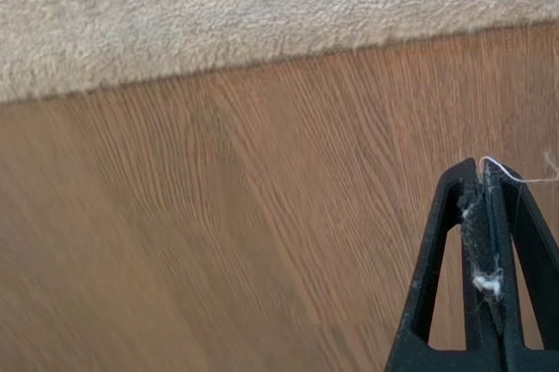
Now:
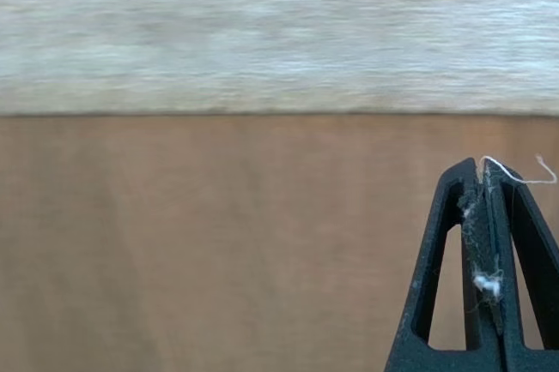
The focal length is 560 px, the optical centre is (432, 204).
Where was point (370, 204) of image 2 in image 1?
[506, 127]
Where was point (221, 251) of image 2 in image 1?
[352, 195]
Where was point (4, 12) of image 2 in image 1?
out of view
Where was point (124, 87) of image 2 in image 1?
[230, 38]
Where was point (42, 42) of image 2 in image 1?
[137, 2]
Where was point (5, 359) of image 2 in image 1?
[157, 318]
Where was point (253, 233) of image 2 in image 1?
[383, 173]
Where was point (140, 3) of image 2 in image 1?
out of view
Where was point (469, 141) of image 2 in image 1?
out of view
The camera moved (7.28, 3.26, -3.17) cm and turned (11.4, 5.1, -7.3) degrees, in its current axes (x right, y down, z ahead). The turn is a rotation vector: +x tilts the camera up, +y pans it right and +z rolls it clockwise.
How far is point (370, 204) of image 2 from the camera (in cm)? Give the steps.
Match in image 1: (506, 127)
Lens distortion: small
With the camera's turn undone = (506, 127) rotated by (-11.4, -5.1, 7.3) degrees = (457, 246)
Disparity in x = 457 - 370 = 87 px
Pixels from centre = 457 - 432 = 25 px
Depth = (focal length * move right - pixels from centre * move ahead) / disparity = (560 * 7.28 - 25 * (-3.17)) / 87 = (4076.8 - (-79.25)) / 87 = 4156.05 / 87 = 47.8 cm
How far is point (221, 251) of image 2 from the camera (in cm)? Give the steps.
Match in image 1: (352, 195)
Lens distortion: small
With the camera's turn undone = (352, 195) rotated by (-11.4, -5.1, 7.3) degrees = (293, 294)
Disparity in x = 293 - 221 = 72 px
Pixels from centre = 293 - 432 = -139 px
Depth = (focal length * move right - pixels from centre * move ahead) / disparity = (560 * 7.28 - (-139) * (-3.17)) / 72 = (4076.8 - 440.63) / 72 = 3636.17 / 72 = 50.5 cm
